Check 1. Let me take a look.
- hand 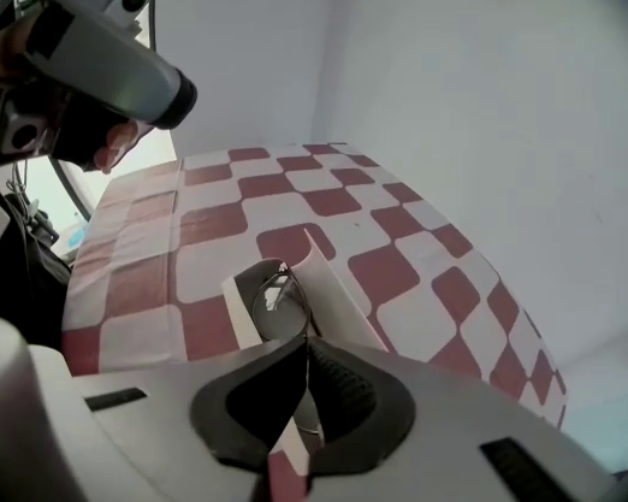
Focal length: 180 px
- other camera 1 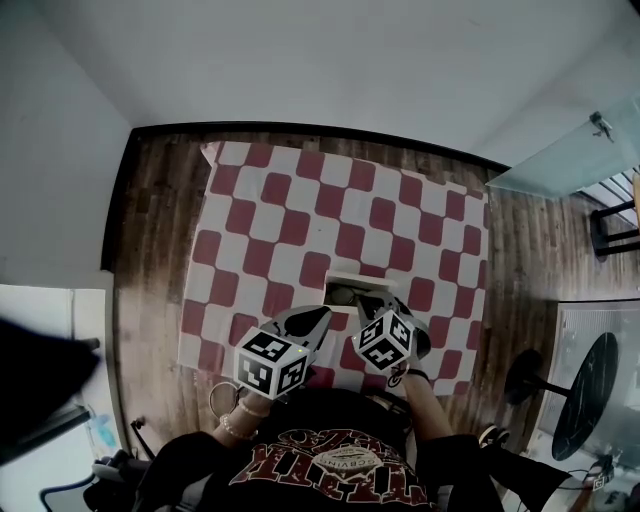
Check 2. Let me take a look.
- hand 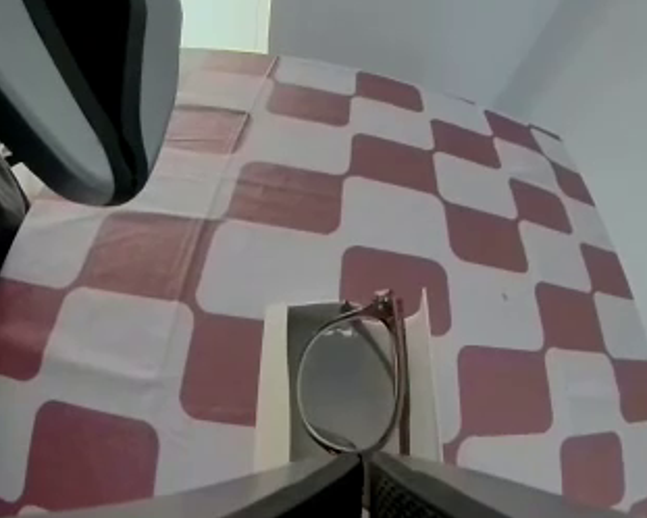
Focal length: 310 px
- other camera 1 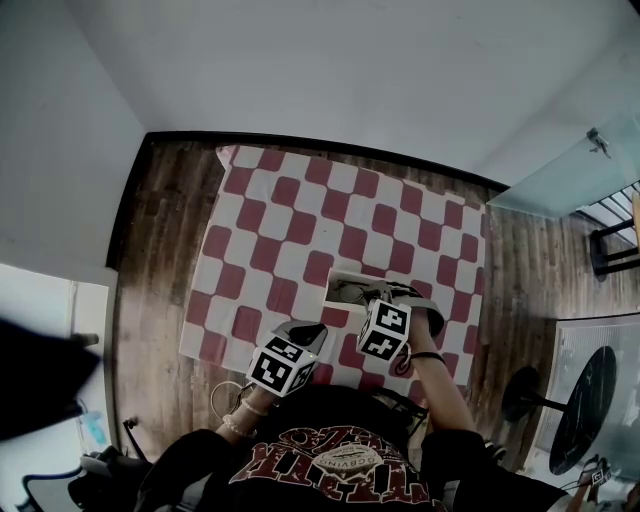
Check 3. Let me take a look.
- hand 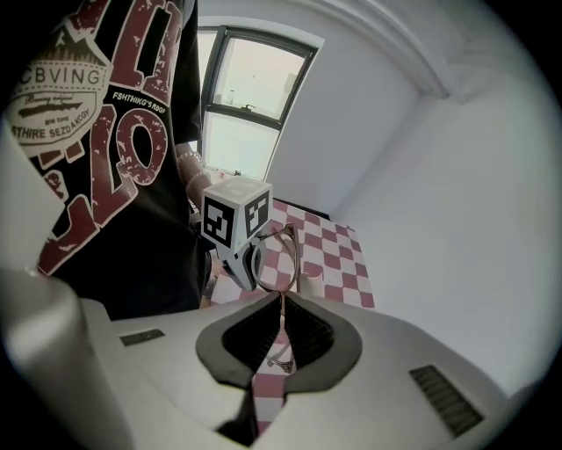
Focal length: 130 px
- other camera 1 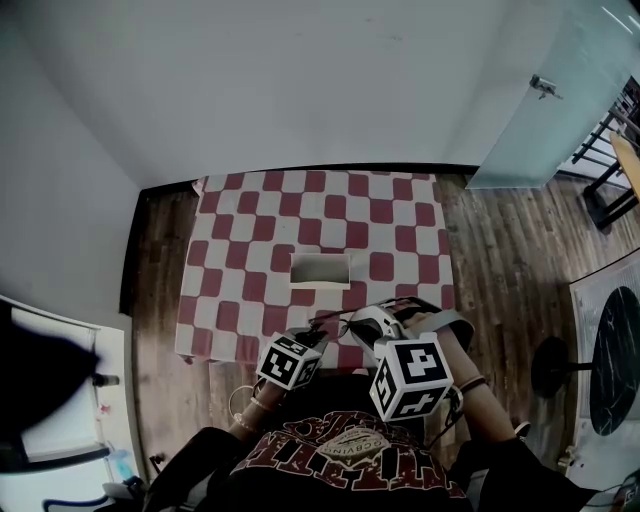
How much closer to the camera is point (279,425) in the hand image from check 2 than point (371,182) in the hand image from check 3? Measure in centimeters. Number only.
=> 110
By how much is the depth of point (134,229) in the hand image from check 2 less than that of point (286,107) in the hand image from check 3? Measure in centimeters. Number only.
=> 90
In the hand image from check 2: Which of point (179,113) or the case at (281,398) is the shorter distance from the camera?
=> case at (281,398)
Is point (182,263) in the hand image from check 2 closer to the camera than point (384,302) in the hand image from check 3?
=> Yep
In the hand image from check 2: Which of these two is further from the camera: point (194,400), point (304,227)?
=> point (304,227)
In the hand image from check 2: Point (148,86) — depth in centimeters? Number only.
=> 10
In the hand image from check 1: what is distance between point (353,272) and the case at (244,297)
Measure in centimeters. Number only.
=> 12
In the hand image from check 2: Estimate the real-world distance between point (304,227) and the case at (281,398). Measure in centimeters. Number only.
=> 13
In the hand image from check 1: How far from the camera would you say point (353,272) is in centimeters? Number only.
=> 20
